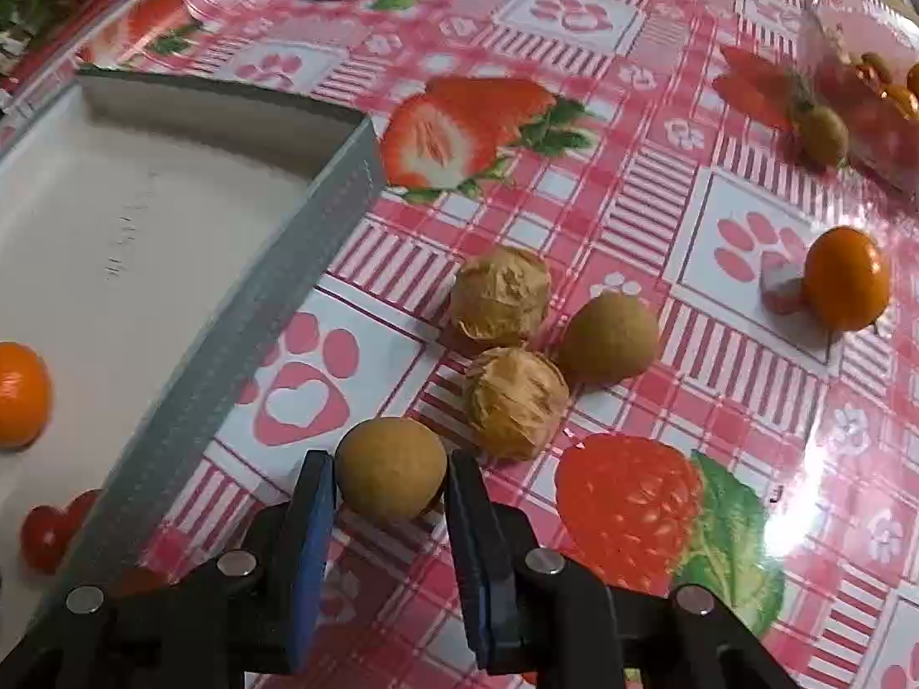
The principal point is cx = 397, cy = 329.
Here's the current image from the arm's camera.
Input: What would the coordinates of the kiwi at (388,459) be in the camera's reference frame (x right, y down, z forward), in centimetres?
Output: (0.0, 2.6, 11.0)
